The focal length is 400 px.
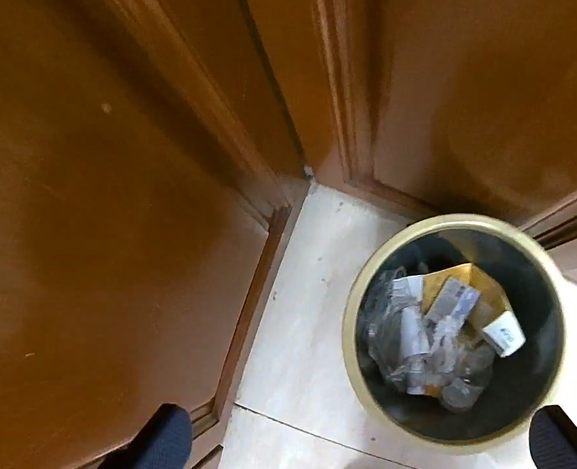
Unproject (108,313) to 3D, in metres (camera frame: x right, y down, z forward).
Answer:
(-0.115, 0.045, 0.232)

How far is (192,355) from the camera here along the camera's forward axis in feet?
1.243

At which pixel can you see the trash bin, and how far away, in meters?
[538, 271], 0.378 meters

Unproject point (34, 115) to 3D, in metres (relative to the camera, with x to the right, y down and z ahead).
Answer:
(-0.105, -0.052, 0.136)

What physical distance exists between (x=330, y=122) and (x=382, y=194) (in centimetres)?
18.6

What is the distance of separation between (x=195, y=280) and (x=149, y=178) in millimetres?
131

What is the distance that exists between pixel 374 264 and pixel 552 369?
0.221m

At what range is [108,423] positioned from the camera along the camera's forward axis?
25.0 centimetres

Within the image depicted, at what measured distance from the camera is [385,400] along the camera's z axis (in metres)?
0.391

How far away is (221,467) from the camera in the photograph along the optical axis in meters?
0.584

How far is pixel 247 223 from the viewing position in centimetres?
42.7

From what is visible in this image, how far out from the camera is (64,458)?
199 millimetres

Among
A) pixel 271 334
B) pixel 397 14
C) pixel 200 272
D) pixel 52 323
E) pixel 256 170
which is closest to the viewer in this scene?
pixel 52 323

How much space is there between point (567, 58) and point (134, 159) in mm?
245

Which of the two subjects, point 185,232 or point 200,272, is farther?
point 200,272

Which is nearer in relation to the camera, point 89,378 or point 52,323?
point 52,323

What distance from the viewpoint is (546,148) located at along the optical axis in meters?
0.254

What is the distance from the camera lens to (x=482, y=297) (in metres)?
0.467
